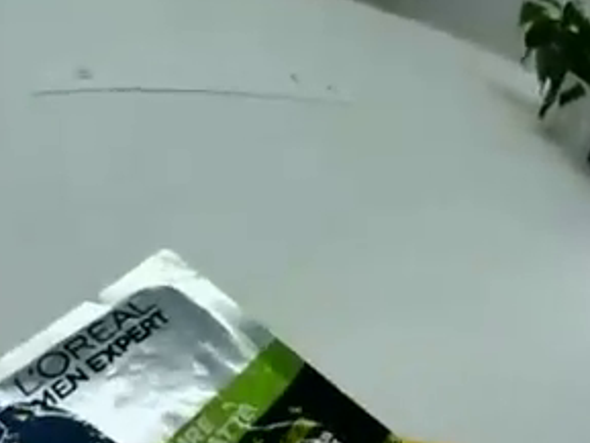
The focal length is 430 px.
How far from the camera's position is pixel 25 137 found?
0.223 metres

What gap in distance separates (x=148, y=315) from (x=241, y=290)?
47 millimetres

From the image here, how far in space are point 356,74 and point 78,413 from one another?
0.460 m

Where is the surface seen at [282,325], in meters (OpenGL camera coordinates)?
(-0.005, -0.046, -0.189)

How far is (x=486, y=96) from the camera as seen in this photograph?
687 millimetres

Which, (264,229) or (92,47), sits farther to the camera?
(92,47)

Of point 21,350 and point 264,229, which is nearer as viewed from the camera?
point 21,350

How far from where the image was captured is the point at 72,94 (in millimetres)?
273

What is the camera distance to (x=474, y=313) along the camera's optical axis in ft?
0.804

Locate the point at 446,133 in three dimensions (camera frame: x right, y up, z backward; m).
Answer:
(0.168, 0.095, -0.447)

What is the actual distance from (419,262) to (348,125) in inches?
6.09

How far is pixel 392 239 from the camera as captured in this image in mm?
266

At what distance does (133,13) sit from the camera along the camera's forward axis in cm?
44.6

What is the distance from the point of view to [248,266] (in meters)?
0.208

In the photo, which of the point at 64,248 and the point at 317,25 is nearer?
the point at 64,248

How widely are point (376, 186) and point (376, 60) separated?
1.113ft

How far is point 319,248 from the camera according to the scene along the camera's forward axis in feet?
0.774
